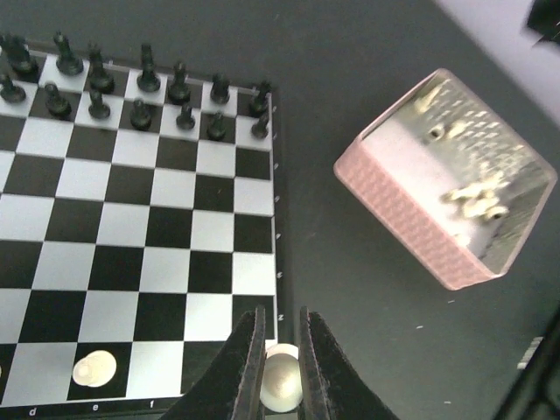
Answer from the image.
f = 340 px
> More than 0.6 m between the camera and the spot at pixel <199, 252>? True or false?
false
